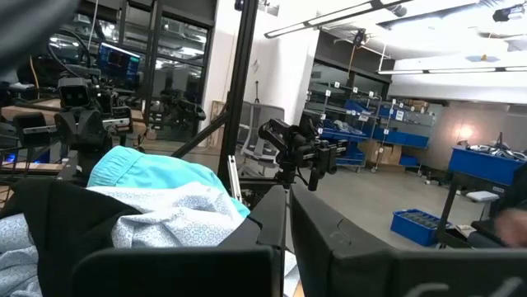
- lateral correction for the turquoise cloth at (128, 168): left
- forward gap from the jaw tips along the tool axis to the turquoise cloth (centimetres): 30.8
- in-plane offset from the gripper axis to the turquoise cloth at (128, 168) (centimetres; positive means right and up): [-23.8, -12.3]
